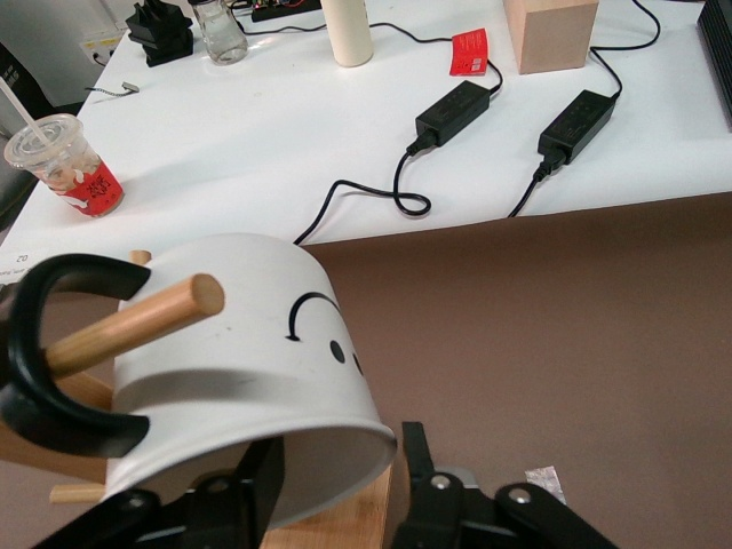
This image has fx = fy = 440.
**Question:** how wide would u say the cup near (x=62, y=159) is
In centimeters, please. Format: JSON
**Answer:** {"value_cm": 7.8}

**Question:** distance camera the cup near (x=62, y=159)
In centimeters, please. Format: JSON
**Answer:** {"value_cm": 55.6}

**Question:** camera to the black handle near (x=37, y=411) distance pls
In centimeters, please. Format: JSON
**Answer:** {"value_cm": 9.9}

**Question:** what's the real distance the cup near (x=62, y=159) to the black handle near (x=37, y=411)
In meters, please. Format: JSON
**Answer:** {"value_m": 0.585}

